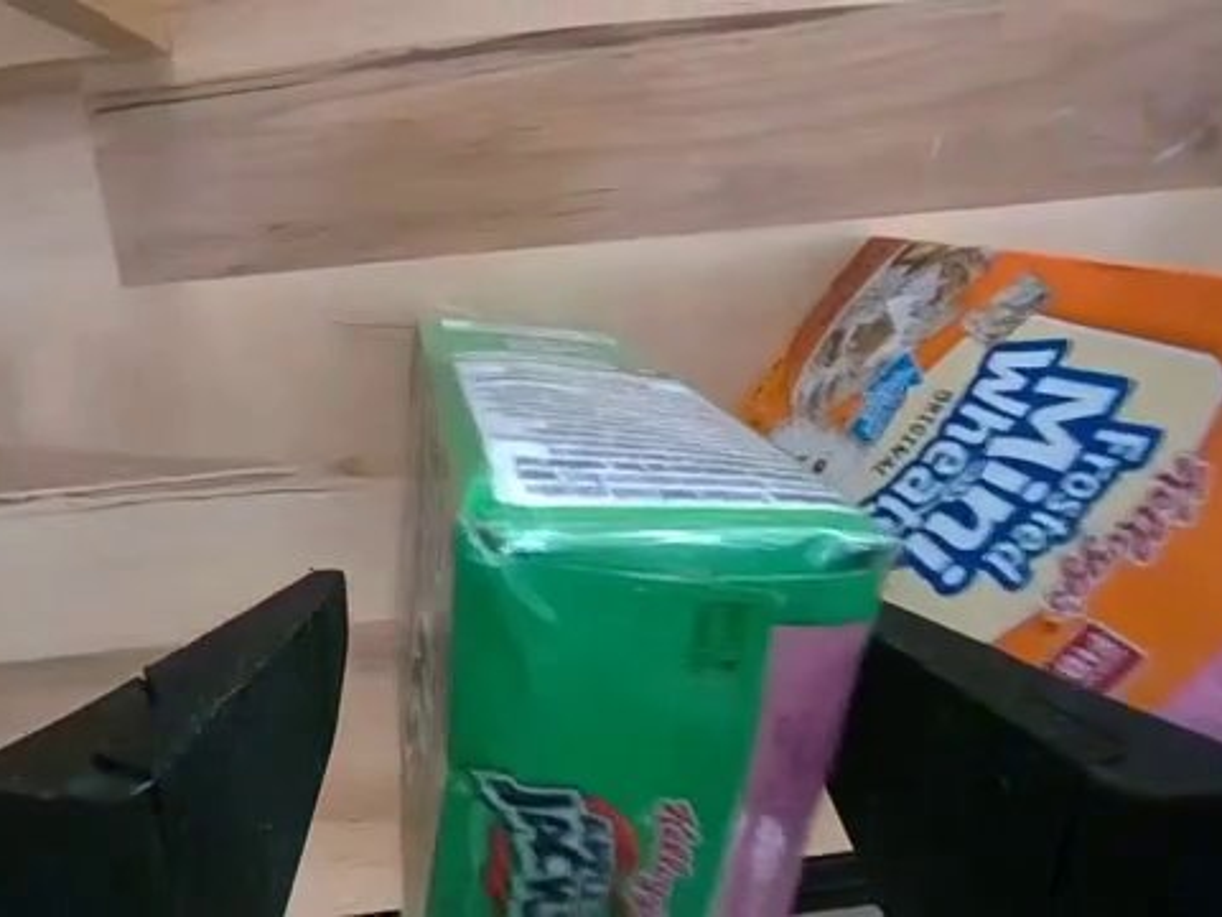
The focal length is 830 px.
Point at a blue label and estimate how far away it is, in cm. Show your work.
Position in the image: (1027, 454)
Edges: (926, 580), (1095, 373)
Size in pixels = √((1095 - 926)² + (580 - 373)²) = 267 px
Actual size ≈ 3.7 cm
Distance = focal length × actual size / size in pixels = 830 × 3.7 / 267 = 11.5 cm
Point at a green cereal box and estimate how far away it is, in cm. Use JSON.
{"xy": [642, 582], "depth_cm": 6.9}
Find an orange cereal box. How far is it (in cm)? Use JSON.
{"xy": [1027, 398], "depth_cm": 12.2}
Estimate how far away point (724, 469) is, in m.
0.084
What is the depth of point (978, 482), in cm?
12.3
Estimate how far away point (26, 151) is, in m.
0.171
